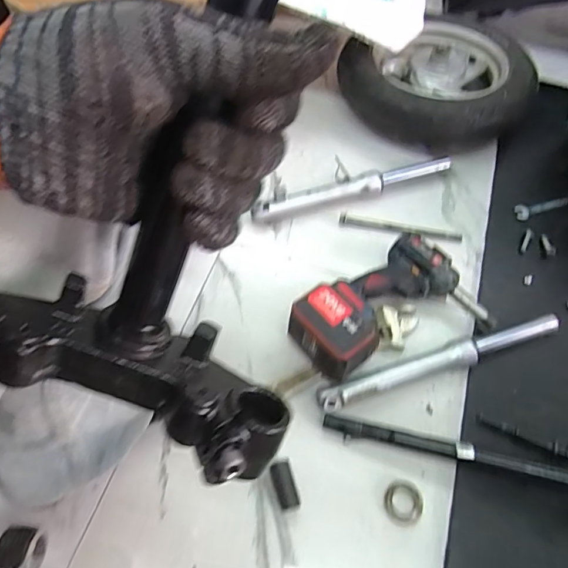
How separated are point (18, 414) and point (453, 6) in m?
1.156

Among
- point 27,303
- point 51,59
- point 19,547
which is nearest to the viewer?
point 51,59

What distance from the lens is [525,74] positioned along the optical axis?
2.902ft

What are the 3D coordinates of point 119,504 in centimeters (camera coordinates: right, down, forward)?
(-21.0, 28.2, 61.0)

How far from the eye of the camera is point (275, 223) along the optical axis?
2.687ft

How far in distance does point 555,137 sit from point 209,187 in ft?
2.930

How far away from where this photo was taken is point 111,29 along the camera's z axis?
16.0 cm

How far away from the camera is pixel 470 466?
617mm

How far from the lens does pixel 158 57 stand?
0.164m

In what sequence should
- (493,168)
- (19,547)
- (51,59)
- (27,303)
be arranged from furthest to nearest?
(493,168) → (19,547) → (27,303) → (51,59)

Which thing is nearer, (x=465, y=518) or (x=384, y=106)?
(x=465, y=518)

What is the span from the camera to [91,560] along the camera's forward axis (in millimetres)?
585

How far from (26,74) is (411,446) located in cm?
59.5

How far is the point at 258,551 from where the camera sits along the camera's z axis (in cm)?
58.7

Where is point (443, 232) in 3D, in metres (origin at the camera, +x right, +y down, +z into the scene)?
(0.276, -0.089, 0.813)

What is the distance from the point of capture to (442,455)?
2.041 feet

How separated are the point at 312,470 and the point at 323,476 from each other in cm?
1.6

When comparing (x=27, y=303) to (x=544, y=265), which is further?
(x=544, y=265)

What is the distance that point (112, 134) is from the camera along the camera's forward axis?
182 millimetres

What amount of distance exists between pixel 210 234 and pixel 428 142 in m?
0.800

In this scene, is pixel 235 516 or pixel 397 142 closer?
pixel 235 516

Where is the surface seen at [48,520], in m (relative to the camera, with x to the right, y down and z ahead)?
(-0.294, 0.294, 0.595)

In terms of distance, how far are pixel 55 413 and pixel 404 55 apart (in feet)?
3.030
